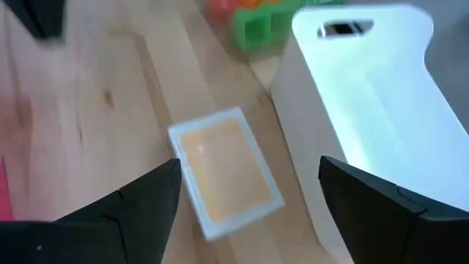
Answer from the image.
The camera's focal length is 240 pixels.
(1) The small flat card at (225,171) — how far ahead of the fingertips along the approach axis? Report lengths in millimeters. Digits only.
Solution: 73
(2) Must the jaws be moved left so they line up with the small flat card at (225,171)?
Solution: yes
